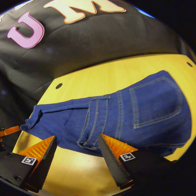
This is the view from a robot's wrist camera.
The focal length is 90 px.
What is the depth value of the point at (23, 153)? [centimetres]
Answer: It's roughly 5.4 cm from the lens.
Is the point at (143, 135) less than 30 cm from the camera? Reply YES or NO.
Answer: YES
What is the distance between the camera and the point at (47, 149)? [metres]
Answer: 0.080 m from the camera.
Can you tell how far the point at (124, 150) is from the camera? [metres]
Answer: Approximately 0.092 m.
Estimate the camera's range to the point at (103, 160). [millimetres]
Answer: Looks like 143 mm.
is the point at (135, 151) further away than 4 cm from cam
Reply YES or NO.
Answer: YES
